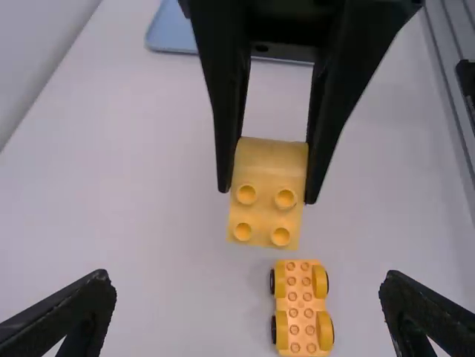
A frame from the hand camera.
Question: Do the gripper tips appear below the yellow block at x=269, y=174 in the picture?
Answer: yes

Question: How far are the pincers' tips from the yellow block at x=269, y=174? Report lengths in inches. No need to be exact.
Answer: 2 in

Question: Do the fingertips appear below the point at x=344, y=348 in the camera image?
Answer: no

